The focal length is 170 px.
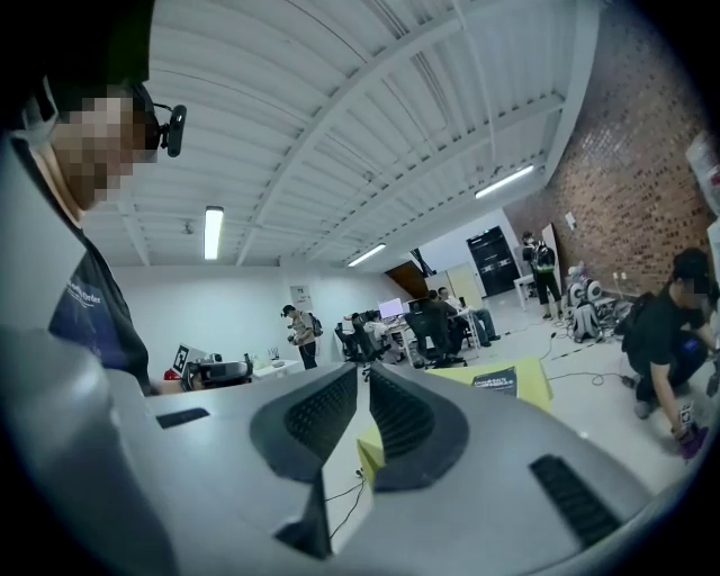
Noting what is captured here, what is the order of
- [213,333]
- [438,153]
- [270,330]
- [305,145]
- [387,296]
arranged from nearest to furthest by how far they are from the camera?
[305,145], [438,153], [213,333], [270,330], [387,296]

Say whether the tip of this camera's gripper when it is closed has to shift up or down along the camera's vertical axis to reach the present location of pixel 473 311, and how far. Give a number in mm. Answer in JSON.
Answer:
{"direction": "down", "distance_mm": 411}

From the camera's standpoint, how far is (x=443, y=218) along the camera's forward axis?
3.79 metres

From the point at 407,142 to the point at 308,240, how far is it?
2.58 m

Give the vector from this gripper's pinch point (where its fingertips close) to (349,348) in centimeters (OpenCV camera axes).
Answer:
(-28.9, 143.7, 367.8)

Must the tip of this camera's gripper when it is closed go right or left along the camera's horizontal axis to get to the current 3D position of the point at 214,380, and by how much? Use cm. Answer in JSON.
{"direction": "left", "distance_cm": 23.6}

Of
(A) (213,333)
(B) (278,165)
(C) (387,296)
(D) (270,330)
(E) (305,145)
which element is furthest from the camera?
(C) (387,296)

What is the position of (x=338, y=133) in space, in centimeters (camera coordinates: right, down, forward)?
(-24.8, -155.2, 141.3)

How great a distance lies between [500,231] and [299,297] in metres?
9.13

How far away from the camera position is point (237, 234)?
8.028ft

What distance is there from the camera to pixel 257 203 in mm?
1996

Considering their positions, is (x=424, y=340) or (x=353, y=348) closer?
(x=424, y=340)

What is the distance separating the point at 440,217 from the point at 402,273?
303.9 centimetres

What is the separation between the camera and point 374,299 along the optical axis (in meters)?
5.58

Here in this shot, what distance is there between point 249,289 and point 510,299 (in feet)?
25.55

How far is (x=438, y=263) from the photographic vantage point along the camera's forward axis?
7.73 meters

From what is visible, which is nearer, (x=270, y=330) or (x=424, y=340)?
(x=424, y=340)

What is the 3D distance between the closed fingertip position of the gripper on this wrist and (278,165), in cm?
222.1

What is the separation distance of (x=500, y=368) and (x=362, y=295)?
186.69 inches

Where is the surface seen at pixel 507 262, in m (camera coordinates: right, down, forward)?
(7.021, -1.014, 6.719)

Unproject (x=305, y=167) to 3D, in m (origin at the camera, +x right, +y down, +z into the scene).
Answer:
(-0.670, -1.380, 1.732)

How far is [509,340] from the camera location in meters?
2.19

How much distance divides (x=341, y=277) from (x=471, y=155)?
13.690ft

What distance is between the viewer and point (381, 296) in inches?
234.58

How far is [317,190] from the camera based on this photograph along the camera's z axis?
218.6 centimetres

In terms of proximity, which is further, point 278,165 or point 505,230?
point 505,230

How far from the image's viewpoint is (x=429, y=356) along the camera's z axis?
2.07 metres
